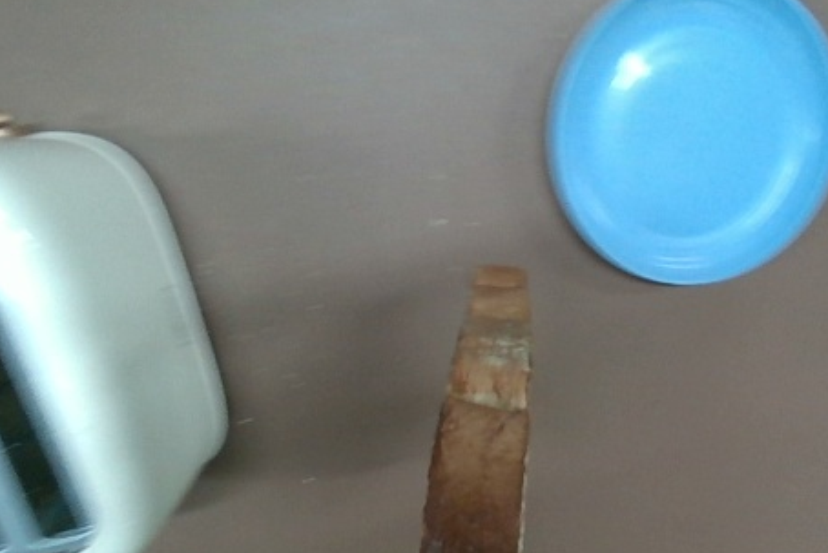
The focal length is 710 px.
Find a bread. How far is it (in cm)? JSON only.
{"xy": [473, 517], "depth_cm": 11.7}
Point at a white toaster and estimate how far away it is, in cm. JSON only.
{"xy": [75, 415], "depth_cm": 32.8}
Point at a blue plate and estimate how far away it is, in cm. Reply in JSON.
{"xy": [699, 114], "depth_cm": 47.6}
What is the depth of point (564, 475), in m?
0.557
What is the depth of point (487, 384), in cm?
12.4
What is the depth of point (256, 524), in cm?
53.5
